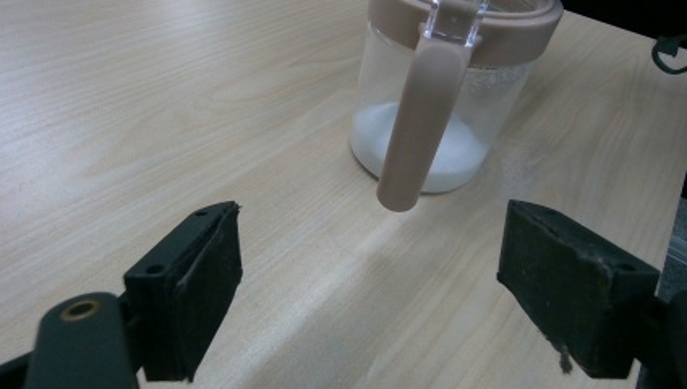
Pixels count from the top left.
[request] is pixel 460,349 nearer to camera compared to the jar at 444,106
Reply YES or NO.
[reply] NO
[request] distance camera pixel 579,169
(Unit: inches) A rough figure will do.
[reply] 9 in
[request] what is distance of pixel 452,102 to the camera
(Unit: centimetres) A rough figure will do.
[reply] 12 cm
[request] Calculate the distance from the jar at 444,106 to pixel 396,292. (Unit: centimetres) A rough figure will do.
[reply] 8 cm
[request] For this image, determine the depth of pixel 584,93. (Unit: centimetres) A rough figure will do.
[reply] 29 cm
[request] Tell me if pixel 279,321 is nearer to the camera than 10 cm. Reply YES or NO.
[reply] NO
